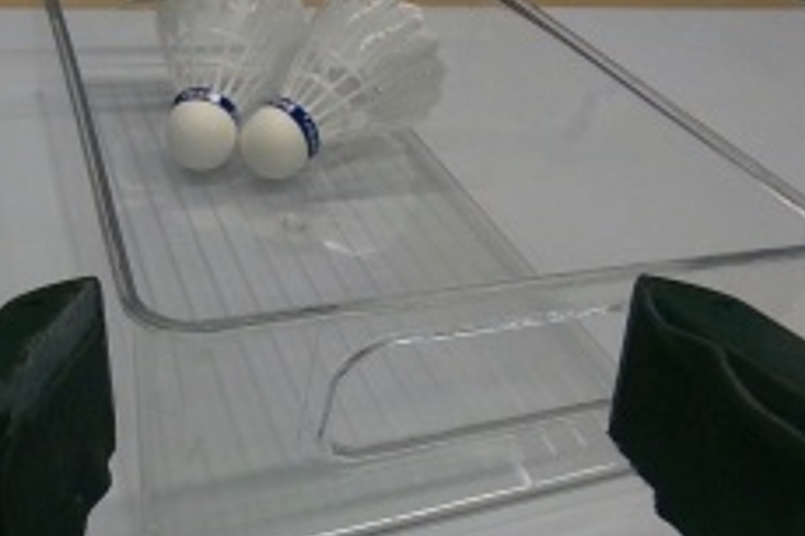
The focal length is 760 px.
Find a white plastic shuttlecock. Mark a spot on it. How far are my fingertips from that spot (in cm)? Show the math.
Where the fingertips would meet: at (379, 371), depth ≈ 11.2 cm
White plastic shuttlecock: at (232, 12), depth ≈ 28.3 cm
Ahead = object depth - fingertip depth = 28.3 - 11.2 = 17.1 cm
Right of the fingertips ≈ -4.0 cm
Down from the fingertips ≈ -13.1 cm
Distance = √(ahead² + right² + down²) = √(17.1² + (-4.0)² + (-13.1)²) = 21.9 cm
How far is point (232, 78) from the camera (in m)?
0.279
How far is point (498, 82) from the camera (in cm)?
27.4
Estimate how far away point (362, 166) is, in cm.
31.1
